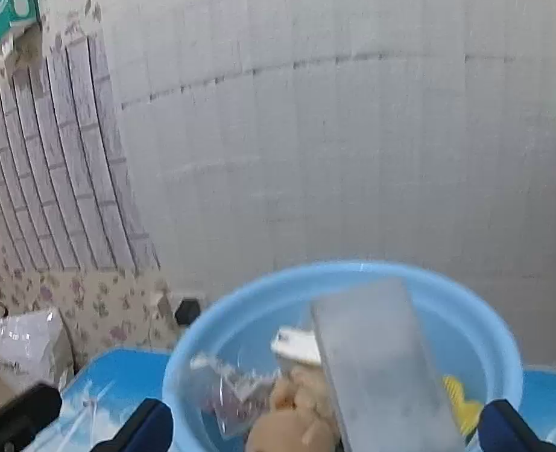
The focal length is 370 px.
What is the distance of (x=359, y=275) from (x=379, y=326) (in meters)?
0.154

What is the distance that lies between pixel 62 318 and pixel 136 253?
0.495 m

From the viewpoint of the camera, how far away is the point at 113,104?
72.9 centimetres

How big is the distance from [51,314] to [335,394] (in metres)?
1.193

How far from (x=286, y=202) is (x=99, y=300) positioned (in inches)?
25.76

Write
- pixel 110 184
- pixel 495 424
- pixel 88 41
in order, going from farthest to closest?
pixel 110 184 > pixel 88 41 > pixel 495 424

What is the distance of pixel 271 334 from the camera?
339mm

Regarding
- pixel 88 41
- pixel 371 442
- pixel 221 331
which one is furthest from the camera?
pixel 88 41

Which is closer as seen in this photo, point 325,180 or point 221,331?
point 221,331

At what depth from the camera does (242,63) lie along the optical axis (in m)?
0.642

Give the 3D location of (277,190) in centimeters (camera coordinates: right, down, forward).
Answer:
(-0.1, -7.1, 73.3)

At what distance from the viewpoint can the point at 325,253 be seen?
2.512 ft

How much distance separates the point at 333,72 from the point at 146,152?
41.7cm

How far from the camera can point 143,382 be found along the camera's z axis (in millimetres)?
378

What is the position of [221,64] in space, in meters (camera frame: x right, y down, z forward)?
(-0.113, -0.308, 0.651)

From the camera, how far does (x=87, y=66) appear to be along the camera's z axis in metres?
0.702

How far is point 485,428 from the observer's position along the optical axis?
0.084m

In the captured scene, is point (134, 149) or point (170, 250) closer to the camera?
point (134, 149)

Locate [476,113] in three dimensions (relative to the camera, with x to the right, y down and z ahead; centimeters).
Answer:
(34.2, -21.7, 57.5)

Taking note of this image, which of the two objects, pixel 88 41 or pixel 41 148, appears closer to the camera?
pixel 88 41

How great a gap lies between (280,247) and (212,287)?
20.9 cm

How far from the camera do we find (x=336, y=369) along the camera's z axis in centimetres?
18.5

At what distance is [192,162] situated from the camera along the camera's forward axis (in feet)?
2.454
